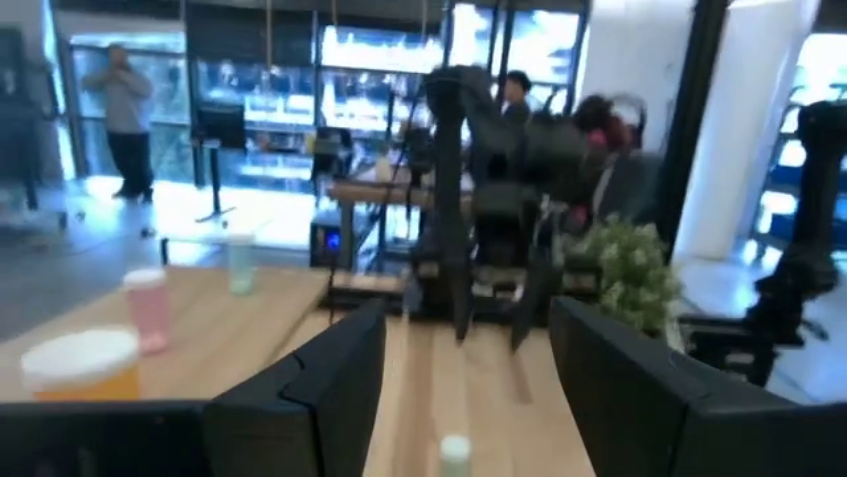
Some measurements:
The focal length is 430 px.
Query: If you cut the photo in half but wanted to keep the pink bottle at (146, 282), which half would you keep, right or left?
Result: left
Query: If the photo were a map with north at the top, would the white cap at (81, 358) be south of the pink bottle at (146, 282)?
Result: yes
